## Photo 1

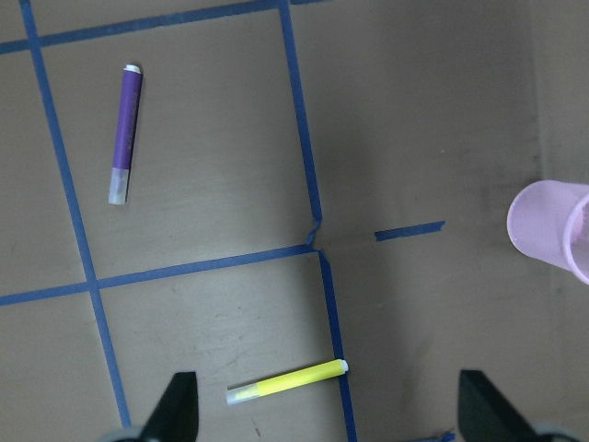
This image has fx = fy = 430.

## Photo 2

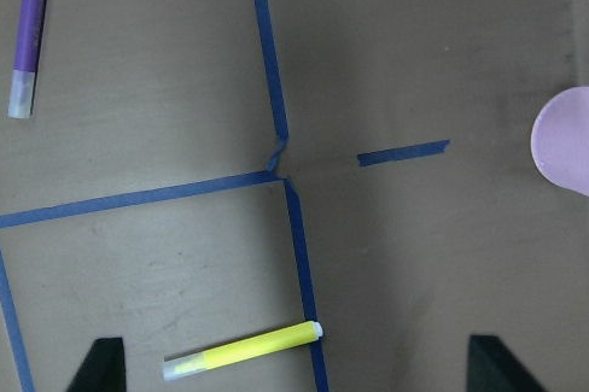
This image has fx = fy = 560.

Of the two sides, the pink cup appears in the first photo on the right.
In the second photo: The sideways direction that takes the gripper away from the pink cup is left.
